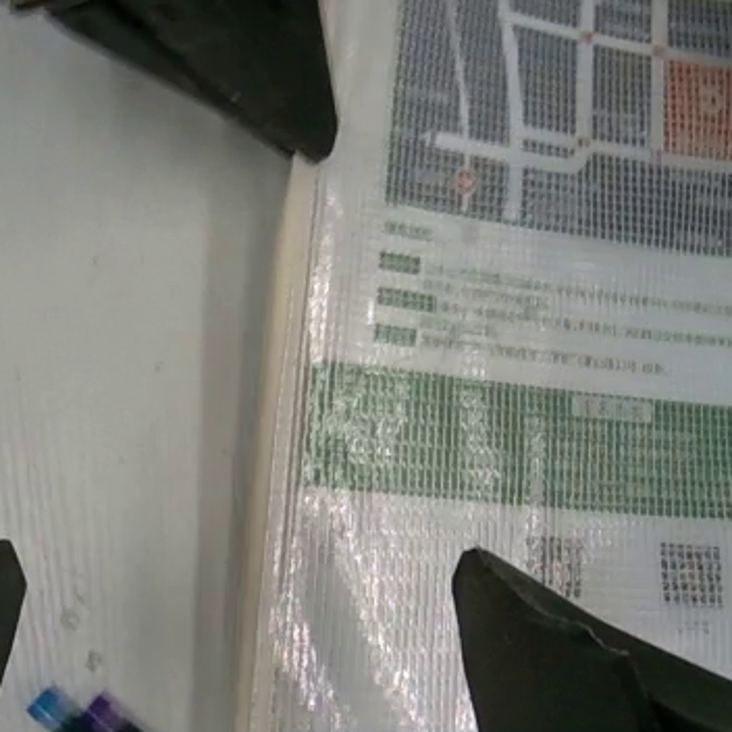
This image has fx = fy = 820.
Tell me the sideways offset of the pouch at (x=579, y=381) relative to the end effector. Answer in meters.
It's 0.109 meters right.
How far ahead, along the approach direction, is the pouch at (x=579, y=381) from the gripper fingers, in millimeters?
That'd be 115 millimeters.
